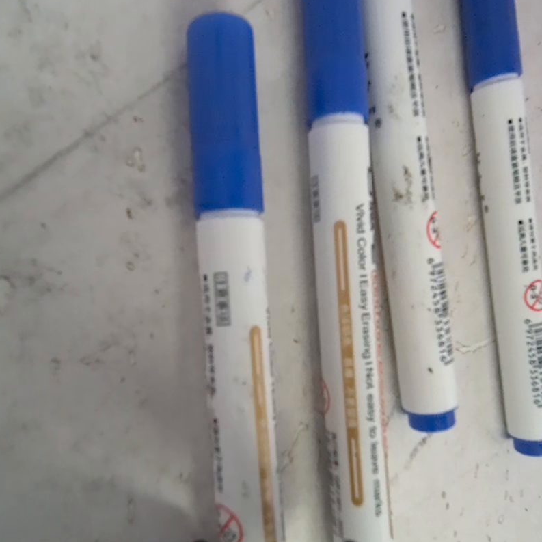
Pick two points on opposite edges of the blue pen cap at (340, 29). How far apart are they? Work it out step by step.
Real size ≈ 1.3 cm
Endpoints: (302, 32), (362, 28)
Size in pixels = √((362 - 302)² + (32 - 28)²) = 60 px
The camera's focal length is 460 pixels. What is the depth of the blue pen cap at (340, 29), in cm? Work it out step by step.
Depth = focal length · real size / size in pixels = 460 · 1.3 / 60 = 10.0 cm
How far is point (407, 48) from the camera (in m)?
0.107
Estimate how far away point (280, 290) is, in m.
0.107
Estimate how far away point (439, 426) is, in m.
0.117
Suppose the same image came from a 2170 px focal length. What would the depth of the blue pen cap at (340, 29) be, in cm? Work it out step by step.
Depth = focal length · real size / size in pixels = 2170 · 1.3 / 60 = 47.0 cm
